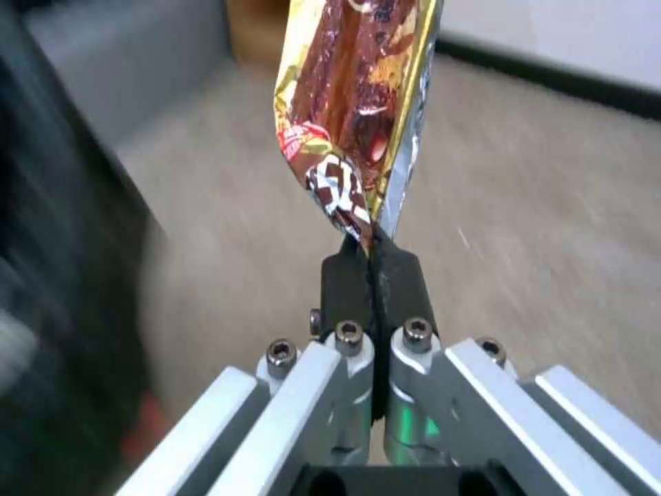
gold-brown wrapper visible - Yes.
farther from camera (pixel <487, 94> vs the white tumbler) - Not found.
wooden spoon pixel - Not visible.
